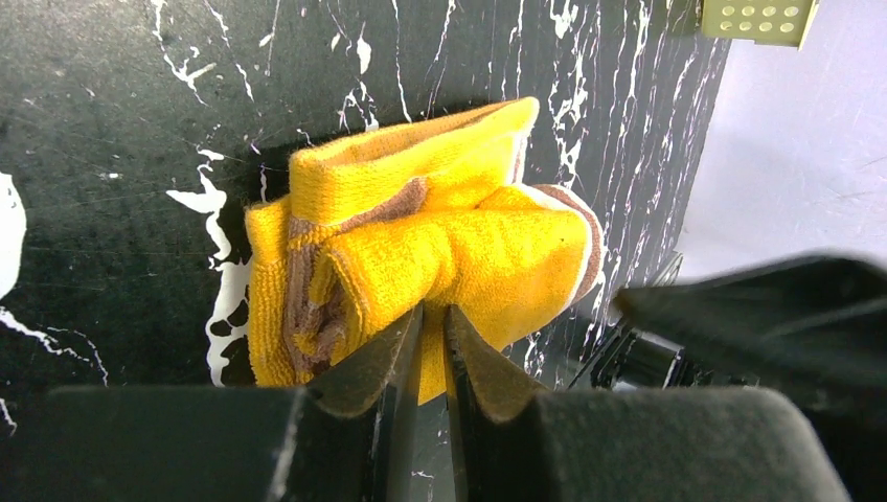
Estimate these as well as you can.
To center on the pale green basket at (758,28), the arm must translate right.
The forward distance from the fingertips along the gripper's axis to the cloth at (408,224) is 0.7 centimeters.
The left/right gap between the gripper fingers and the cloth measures 0.6 centimeters to the left.
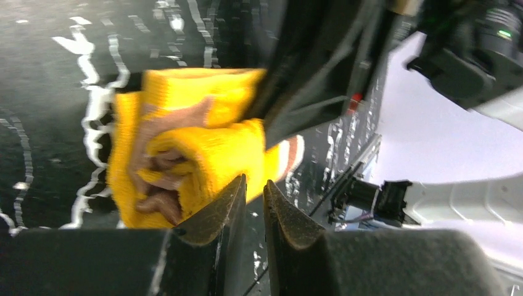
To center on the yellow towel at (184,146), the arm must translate left.
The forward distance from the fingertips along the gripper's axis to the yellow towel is 0.6 centimeters.
